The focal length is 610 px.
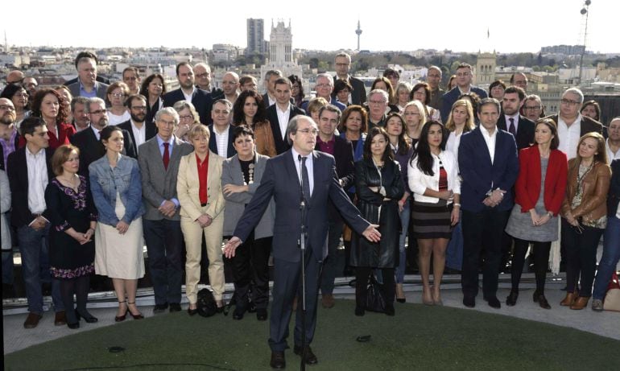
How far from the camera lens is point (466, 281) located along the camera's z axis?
225 inches

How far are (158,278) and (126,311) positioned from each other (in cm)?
39

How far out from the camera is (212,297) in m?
5.37

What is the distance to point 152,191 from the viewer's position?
207 inches

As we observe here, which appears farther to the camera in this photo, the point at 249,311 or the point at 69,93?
the point at 69,93

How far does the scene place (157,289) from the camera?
545 cm

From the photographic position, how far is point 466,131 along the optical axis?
19.5 feet

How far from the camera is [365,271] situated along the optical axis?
5.33 metres

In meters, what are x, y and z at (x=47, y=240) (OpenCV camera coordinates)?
(-2.30, 0.48, 5.35)

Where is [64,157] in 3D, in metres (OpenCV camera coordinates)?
(-2.00, -0.23, 4.94)

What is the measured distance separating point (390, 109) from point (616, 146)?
94.7 inches

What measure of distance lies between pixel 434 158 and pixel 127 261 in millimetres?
2829

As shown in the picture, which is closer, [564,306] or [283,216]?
[283,216]

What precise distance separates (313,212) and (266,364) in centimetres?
118

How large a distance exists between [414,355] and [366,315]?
82cm

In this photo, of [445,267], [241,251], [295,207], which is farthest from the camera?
[445,267]

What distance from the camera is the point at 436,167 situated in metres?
5.43

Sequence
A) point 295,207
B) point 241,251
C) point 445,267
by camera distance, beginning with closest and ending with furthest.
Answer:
point 295,207 < point 241,251 < point 445,267

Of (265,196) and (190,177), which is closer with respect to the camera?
(265,196)

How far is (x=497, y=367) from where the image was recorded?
14.5ft

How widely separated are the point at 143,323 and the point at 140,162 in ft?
4.51

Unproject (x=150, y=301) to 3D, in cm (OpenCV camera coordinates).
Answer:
(-146, 106, 557)

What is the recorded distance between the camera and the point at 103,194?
5.13 meters
